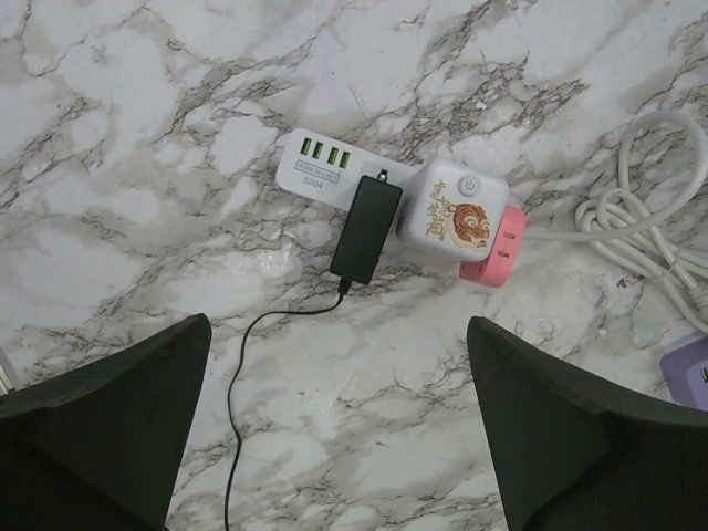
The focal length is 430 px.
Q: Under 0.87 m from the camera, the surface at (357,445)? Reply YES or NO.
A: YES
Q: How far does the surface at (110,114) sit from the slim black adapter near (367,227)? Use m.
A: 0.244 m
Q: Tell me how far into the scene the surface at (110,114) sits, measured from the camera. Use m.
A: 0.357 m
